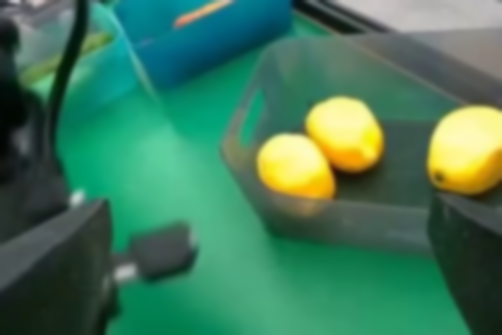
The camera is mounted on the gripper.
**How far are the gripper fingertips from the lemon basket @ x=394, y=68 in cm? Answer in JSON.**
{"estimate_cm": 30.9}

